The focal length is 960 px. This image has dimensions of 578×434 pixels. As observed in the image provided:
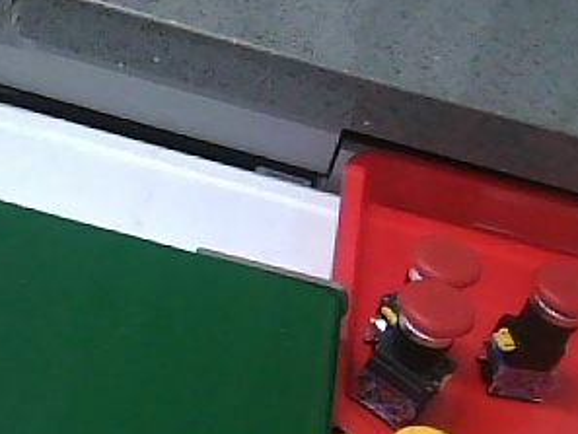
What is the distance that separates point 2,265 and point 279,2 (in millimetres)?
295

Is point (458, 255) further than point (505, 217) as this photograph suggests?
No

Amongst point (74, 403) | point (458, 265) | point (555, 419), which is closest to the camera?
point (74, 403)

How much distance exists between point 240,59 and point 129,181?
0.105 meters

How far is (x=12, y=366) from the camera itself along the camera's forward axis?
389mm

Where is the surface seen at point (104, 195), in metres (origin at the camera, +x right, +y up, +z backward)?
(-0.117, 0.014, -0.600)

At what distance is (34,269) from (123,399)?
0.084m

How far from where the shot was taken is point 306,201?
0.643 meters

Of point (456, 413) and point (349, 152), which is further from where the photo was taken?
point (349, 152)

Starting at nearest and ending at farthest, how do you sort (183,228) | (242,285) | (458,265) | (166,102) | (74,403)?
(74,403), (242,285), (458,265), (183,228), (166,102)

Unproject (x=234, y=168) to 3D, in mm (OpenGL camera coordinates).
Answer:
(-37, 33, -656)

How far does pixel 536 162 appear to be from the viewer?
2.018 feet

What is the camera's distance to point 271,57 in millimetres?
593

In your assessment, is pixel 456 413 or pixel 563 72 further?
pixel 563 72

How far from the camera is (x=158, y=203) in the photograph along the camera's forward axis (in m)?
0.606

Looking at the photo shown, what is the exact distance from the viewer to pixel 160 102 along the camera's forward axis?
63.5 centimetres

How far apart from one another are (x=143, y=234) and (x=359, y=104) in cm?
15.6

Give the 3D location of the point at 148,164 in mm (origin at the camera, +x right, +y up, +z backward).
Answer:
(-93, 35, -635)

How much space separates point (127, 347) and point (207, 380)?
3.8 cm

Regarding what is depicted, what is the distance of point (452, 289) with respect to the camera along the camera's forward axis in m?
0.486

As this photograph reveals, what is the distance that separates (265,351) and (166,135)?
25.9 centimetres

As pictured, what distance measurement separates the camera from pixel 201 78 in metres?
0.610

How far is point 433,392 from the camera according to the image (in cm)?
49.1
